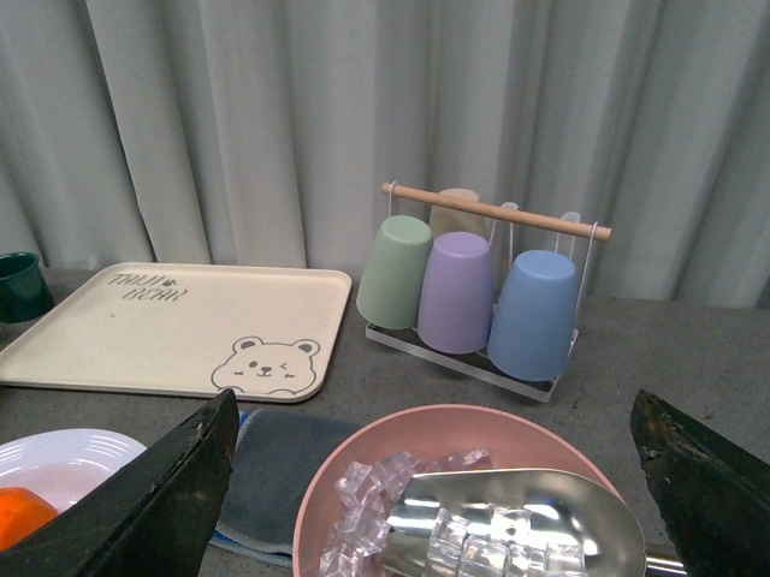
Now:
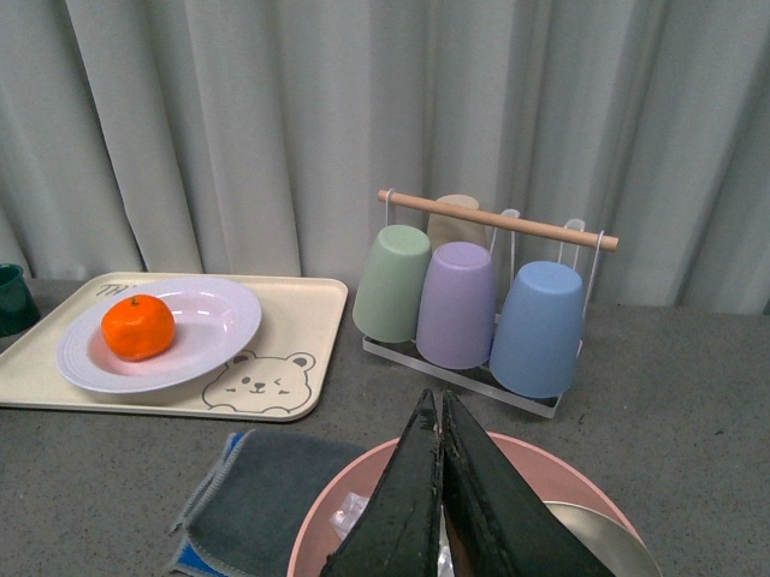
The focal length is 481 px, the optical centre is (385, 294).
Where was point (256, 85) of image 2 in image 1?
[266, 82]
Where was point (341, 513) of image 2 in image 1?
[344, 480]
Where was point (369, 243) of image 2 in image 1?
[373, 233]
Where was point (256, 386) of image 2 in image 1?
[263, 370]
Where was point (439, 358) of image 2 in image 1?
[439, 343]
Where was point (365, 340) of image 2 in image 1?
[368, 328]
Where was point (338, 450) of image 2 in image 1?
[341, 428]
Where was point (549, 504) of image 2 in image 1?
[541, 471]
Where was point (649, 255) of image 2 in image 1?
[644, 249]
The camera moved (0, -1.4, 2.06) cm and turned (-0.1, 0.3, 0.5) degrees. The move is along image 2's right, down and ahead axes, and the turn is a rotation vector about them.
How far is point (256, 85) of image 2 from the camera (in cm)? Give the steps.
Match in image 1: (266, 82)
Lens distortion: small
Corrected for the turn = (266, 82) rotated by (0.1, -0.3, -0.5) degrees = (261, 82)
Parallax in x = 261 - 256 = 5 px, too small to triangulate
Estimated depth ~ 54.9 cm
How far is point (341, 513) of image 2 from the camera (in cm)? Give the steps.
Match in image 1: (344, 480)
Lens distortion: small
Corrected for the turn = (344, 480) rotated by (0.1, -0.3, -0.5) degrees = (343, 479)
Parallax in y = 479 - 513 = -34 px
Pixels from centre = 479 - 294 = 185 px
Depth = (focal length * move down - pixels from centre * move ahead) / parallax = (481 * (-1.4) - 185 * 2.06) / (-34) = (-673.4 - 381.1) / (-34) = -1054.5 / (-34) = 31.0 cm
